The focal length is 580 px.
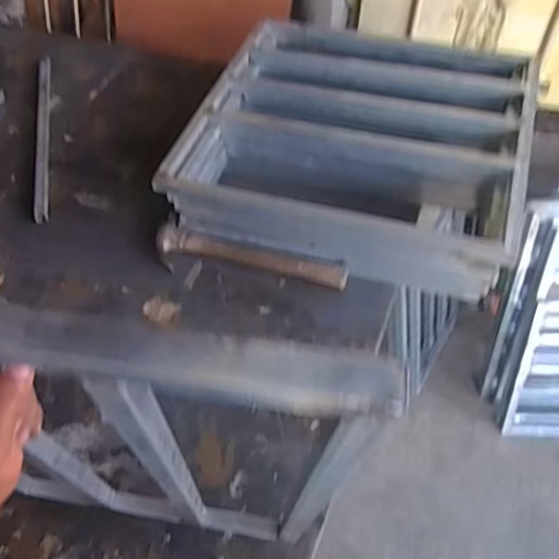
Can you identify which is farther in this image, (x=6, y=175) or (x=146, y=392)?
(x=6, y=175)

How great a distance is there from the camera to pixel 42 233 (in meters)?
0.994

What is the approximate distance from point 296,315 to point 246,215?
0.583ft

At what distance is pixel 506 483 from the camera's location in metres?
1.541

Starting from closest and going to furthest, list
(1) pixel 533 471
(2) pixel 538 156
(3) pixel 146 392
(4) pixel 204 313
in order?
(3) pixel 146 392, (4) pixel 204 313, (1) pixel 533 471, (2) pixel 538 156

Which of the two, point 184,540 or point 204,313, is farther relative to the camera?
point 204,313

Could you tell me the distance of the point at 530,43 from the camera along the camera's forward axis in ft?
5.376

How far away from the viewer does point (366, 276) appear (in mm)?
970

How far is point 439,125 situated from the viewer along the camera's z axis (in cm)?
106.6

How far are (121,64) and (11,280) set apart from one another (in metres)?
0.684

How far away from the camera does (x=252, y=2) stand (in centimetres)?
153.9

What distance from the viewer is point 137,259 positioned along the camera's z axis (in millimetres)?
971

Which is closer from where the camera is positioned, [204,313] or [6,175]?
[204,313]

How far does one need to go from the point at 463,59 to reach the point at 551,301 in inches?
24.46

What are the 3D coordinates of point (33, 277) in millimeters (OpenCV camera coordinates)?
(-420, -2, 929)

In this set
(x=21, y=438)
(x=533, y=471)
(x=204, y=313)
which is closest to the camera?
(x=21, y=438)

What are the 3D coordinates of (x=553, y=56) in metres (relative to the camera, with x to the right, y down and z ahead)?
(0.678, -0.559, 1.661)

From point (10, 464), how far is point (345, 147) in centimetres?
81.8

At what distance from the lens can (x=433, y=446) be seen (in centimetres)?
162.7

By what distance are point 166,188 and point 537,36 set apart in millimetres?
1156

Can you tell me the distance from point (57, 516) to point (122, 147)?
2.460 ft

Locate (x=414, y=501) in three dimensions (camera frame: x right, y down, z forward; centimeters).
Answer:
(33.8, 58.0, 151.3)

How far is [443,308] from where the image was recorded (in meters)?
1.781
